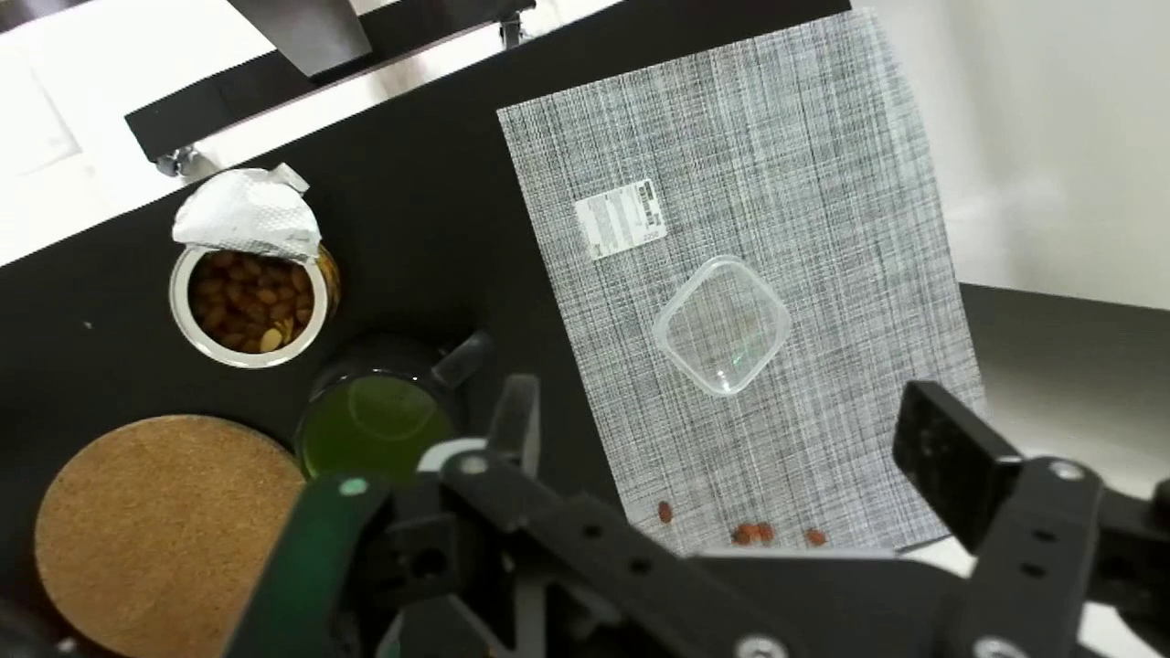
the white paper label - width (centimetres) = 6
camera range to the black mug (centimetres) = 38
